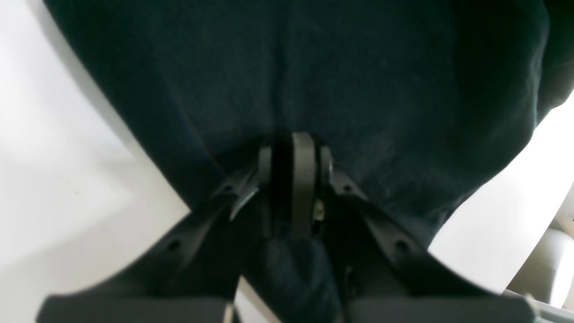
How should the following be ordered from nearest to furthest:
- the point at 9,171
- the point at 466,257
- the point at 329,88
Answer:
the point at 9,171
the point at 329,88
the point at 466,257

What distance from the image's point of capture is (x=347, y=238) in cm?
8.0

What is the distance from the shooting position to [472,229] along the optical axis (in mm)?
195

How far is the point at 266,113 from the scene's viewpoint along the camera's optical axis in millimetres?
120

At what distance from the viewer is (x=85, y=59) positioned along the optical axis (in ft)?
0.289

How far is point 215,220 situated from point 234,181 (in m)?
0.023

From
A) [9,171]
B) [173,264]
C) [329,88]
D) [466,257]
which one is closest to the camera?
[173,264]

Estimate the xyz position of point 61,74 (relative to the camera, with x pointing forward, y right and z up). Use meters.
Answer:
(0.087, -0.083, 0.032)

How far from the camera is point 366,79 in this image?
0.453 feet

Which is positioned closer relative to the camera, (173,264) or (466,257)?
(173,264)

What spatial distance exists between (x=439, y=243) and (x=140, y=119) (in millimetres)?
204

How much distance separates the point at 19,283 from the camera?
87 mm

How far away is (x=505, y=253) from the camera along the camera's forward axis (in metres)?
0.214

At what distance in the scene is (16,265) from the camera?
8.6 cm

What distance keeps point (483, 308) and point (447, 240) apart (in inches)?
6.78

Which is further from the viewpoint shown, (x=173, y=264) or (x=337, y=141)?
(x=337, y=141)

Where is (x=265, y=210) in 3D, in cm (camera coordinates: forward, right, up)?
(9.8, -1.0, -1.9)

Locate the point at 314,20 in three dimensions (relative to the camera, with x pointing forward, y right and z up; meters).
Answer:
(0.122, 0.011, 0.072)

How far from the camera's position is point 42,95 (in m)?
0.085

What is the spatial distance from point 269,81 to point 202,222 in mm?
76

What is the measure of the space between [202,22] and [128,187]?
0.245 feet

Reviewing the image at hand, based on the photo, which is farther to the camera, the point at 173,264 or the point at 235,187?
the point at 235,187

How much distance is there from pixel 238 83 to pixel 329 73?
0.049m
